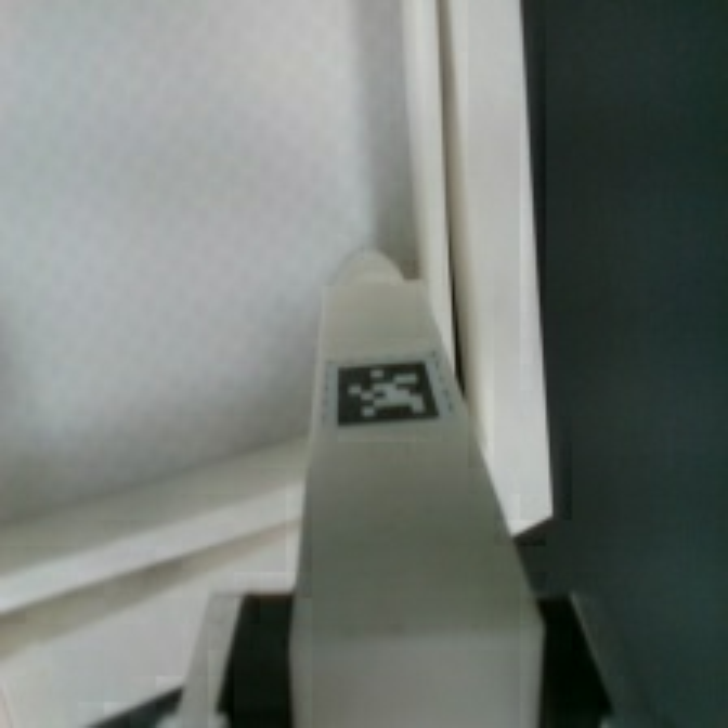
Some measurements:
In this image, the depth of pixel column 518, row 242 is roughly 0.163 metres.
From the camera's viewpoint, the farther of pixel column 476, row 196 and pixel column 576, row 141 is pixel column 576, row 141.
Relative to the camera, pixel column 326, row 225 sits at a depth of 0.182 metres.
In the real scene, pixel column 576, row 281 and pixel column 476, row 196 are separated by 0.057 metres, point to point.
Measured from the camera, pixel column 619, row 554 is 0.212 metres away.
